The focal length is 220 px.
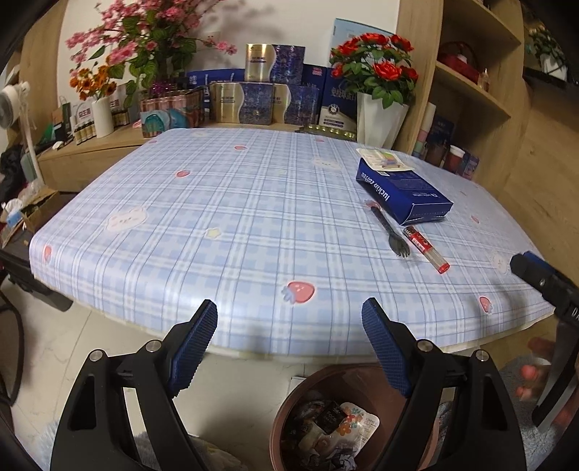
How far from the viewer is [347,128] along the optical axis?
32.14 inches

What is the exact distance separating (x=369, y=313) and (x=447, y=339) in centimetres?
16.6

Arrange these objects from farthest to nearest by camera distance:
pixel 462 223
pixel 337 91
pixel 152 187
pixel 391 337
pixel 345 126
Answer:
1. pixel 345 126
2. pixel 337 91
3. pixel 462 223
4. pixel 152 187
5. pixel 391 337

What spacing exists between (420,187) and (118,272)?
446 mm

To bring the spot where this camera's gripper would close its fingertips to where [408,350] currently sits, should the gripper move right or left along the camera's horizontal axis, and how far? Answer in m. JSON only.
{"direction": "right", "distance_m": 0.046}

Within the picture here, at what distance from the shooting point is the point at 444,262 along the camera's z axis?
23.7cm

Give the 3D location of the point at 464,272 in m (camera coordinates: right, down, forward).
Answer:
(0.249, 0.045, 0.240)

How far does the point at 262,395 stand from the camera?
0.509 m

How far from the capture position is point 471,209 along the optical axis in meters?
0.410

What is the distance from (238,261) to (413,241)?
8.87 inches

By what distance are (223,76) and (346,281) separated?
0.927 metres

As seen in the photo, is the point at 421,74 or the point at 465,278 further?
the point at 421,74

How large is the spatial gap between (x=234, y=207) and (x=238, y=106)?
2.052ft

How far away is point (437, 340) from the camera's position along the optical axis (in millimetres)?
177

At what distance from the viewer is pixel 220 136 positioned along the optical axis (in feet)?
1.679

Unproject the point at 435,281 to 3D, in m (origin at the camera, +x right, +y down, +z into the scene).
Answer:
(0.179, 0.049, 0.224)

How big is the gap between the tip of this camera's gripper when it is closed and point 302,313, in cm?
6.1

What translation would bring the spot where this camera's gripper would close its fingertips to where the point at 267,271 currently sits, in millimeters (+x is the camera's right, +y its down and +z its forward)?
(-19, -5, 81)

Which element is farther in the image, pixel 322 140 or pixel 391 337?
pixel 322 140

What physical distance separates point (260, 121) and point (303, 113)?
168 millimetres

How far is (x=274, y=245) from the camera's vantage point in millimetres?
239

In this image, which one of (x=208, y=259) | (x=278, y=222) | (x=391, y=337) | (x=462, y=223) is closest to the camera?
(x=391, y=337)

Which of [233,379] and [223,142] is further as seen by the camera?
[233,379]

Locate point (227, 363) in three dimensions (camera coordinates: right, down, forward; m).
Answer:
(-0.177, 0.360, 0.566)

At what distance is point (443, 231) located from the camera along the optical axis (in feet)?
1.011

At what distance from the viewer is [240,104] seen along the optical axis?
695 mm

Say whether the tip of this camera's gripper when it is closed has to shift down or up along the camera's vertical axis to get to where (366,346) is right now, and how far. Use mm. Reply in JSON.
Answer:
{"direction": "down", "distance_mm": 61}
